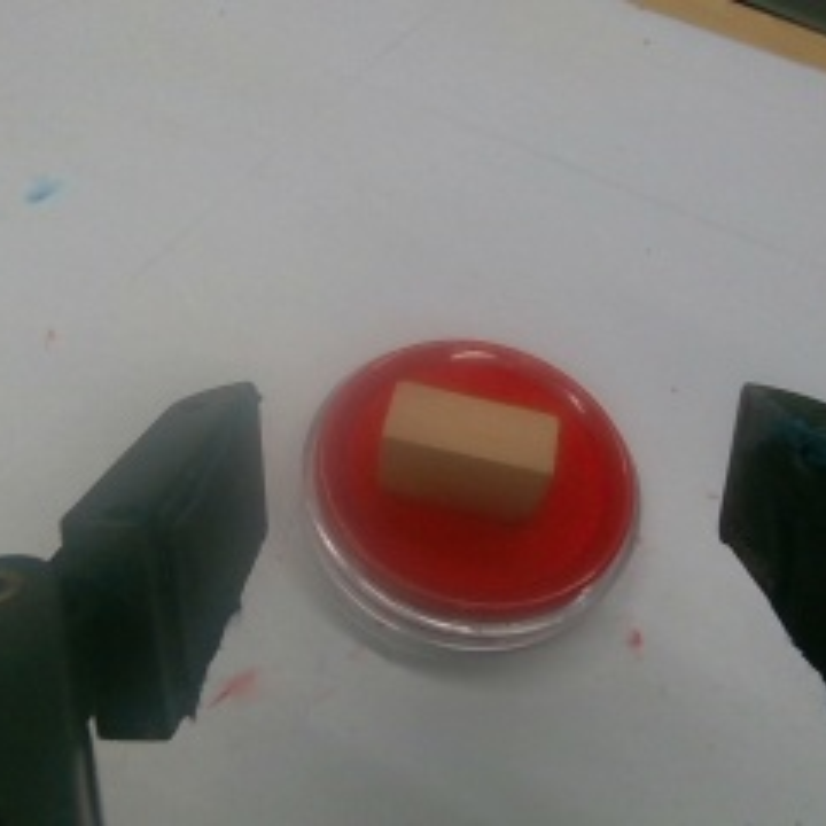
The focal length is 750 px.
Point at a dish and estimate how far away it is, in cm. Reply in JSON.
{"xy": [466, 559], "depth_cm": 16.0}
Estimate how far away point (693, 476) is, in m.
0.203
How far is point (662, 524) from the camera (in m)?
0.192
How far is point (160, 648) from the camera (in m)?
0.070
